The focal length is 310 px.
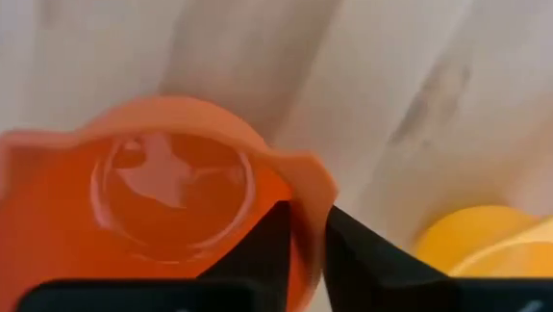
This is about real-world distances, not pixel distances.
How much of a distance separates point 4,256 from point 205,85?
3.20 inches

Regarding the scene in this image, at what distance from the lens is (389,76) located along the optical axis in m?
0.117

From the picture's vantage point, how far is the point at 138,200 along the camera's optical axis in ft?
0.409

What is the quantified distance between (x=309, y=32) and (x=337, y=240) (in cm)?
7.3

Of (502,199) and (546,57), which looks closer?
(546,57)

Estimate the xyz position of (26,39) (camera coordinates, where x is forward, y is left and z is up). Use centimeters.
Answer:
(11.0, 8.9, 4.2)

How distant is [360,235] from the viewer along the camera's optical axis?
0.077 metres

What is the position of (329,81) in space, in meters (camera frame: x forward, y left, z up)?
(0.118, -0.020, 0.028)

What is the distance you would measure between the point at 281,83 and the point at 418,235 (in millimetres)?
94

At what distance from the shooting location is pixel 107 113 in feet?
0.396

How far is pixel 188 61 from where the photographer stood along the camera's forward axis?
0.114 metres

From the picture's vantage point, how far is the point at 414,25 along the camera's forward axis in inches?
4.36

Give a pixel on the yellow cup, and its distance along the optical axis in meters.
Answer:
(491, 239), 0.111 meters

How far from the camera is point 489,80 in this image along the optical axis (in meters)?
0.118

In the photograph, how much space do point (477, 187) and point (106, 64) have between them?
160 millimetres

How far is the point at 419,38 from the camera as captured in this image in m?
0.112

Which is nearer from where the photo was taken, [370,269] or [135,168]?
[370,269]

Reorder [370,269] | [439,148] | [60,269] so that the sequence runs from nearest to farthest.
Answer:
[370,269], [60,269], [439,148]
